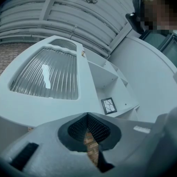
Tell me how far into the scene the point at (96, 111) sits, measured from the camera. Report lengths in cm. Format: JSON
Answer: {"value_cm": 13.0}
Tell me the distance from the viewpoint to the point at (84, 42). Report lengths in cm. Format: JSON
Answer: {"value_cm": 85.6}
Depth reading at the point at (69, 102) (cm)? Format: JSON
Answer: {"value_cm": 11.6}
